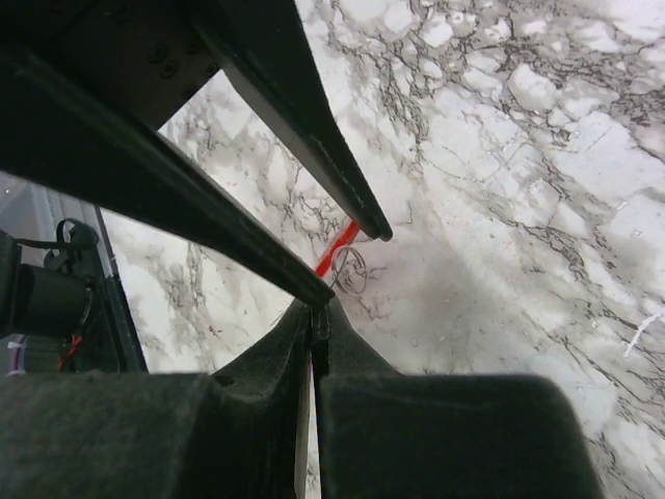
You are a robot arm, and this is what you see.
Q: How far does the camera sit from the spot at (610, 374)? Reply in plain English.
A: In this image, the depth of the spot at (610, 374) is roughly 20 cm.
Q: Is the camera closer to the spot at (107, 74) than to the spot at (30, 151)? (Y/N)
A: N
Q: Straight-line distance, the spot at (610, 374) to the spot at (30, 151)? Reply in plain English.
A: From the spot at (610, 374) to the spot at (30, 151) it is 25 cm.
Q: Please tell me the depth of the spot at (163, 277) as seen from the camera. Reply in plain English.
A: The spot at (163, 277) sits 37 cm from the camera.
